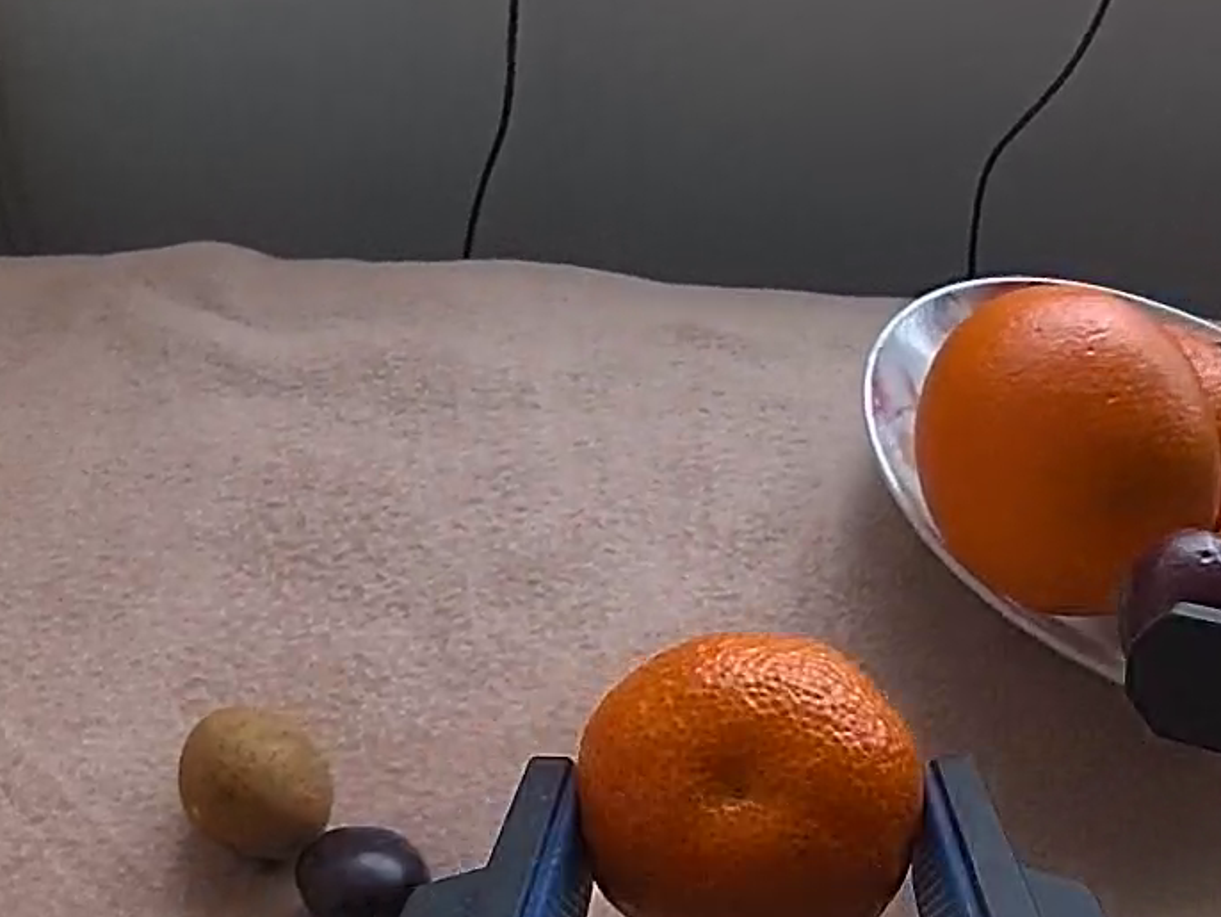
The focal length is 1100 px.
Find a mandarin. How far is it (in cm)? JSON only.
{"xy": [753, 819], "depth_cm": 10.1}
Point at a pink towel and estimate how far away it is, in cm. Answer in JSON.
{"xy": [150, 533], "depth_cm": 23.3}
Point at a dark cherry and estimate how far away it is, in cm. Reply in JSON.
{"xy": [356, 884], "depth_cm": 16.8}
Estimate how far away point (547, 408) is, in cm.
29.2
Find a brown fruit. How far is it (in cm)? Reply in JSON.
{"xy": [257, 784], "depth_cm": 17.3}
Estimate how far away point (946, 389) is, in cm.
22.2
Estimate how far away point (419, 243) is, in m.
0.473
